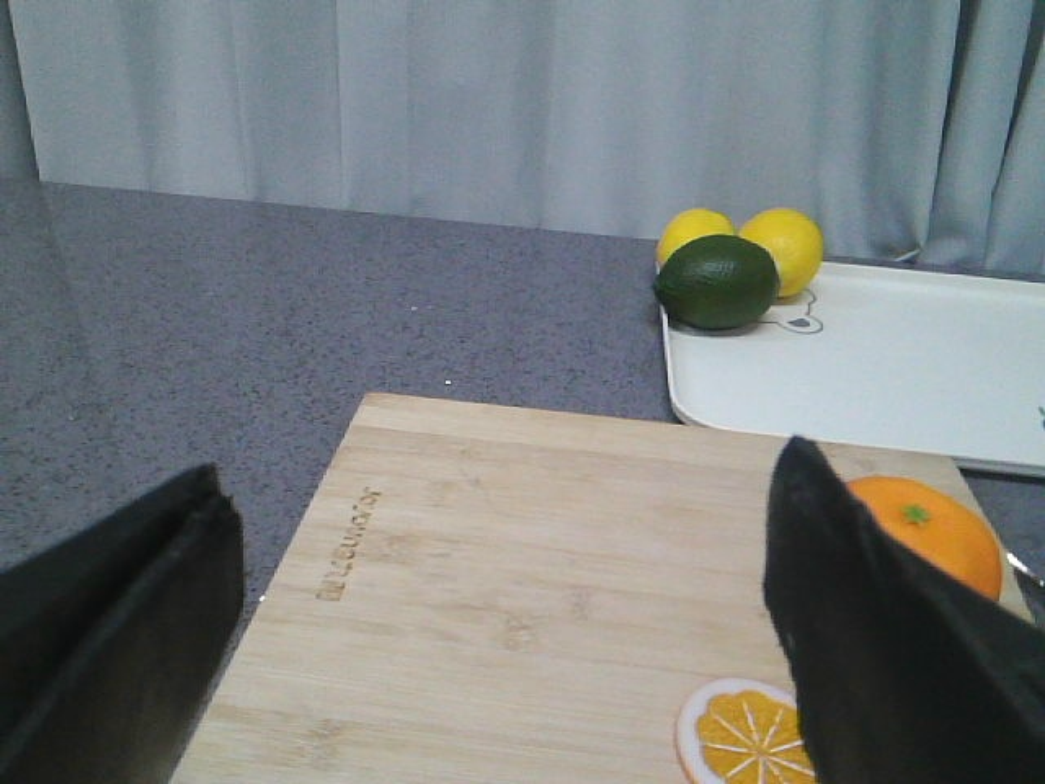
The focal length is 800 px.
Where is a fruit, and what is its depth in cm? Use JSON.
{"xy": [715, 285], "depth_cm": 54.9}
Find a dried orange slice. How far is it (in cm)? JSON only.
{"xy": [738, 735], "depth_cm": 28.2}
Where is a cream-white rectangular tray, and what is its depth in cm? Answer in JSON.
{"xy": [916, 360], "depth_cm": 56.3}
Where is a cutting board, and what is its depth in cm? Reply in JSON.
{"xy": [510, 587], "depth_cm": 34.0}
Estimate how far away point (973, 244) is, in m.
0.715
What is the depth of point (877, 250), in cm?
73.0
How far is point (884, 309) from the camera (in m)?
0.631
